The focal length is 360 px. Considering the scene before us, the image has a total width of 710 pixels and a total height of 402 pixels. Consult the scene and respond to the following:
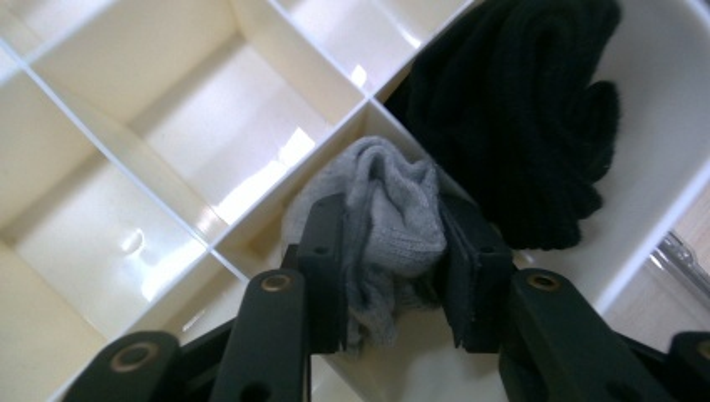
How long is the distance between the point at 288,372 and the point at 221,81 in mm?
122

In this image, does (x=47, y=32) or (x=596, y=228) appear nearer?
(x=596, y=228)

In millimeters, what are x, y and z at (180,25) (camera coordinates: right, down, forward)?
(-56, -56, 115)

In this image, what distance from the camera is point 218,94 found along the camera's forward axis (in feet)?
0.456

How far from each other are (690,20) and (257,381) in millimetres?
116

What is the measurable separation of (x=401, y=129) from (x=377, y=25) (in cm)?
8.4

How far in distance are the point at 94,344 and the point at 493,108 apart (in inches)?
5.72

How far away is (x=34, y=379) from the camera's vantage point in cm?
10.4

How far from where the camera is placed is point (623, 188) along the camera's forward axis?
9.2 centimetres

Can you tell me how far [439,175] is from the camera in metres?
0.085

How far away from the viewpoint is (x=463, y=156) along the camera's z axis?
0.089 m

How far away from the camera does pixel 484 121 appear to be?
0.087 meters

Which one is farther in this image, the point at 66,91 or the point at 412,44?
the point at 412,44

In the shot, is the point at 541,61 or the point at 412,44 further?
the point at 412,44

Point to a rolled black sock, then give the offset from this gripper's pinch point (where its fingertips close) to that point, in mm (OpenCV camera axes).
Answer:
(514, 108), offset (25, -27, -33)

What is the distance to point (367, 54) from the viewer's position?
14.8 centimetres

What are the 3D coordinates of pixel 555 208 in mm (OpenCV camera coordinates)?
(43, 2, 78)

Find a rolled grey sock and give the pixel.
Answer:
(385, 220)

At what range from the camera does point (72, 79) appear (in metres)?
0.099
